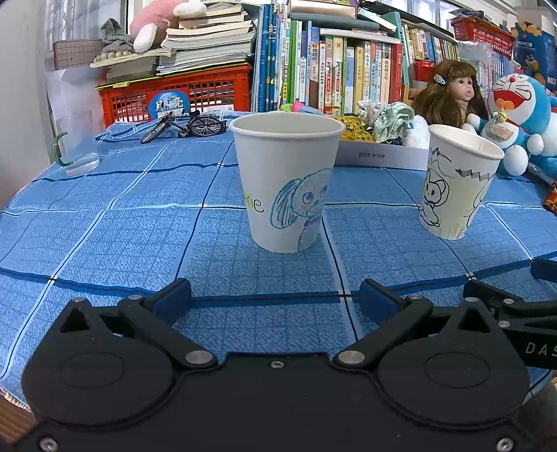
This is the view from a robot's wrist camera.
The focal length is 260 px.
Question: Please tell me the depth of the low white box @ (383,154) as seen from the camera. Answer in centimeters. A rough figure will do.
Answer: 32 cm.

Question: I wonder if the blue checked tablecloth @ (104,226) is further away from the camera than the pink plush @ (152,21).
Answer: No.

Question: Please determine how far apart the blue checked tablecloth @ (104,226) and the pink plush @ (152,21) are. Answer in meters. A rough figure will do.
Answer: 0.50 m.

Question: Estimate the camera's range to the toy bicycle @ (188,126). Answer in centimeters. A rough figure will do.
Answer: 48 cm.

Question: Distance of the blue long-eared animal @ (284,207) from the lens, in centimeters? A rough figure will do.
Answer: 16 cm.

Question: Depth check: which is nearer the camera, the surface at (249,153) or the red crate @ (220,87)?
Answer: The surface at (249,153).

